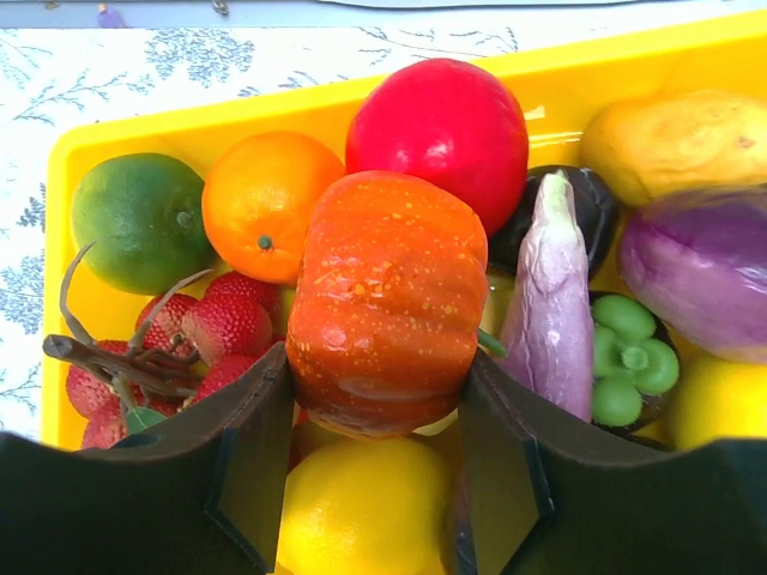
Operator: Suppose we store range-from-camera for the pumpkin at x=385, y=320 and the lemon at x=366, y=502. Which gets the maximum of the two ranges, the pumpkin or the lemon?
Robot: the lemon
Operator: If a depth image from this camera shows near things brighter, would the lemon appear darker than the pumpkin?
Robot: yes
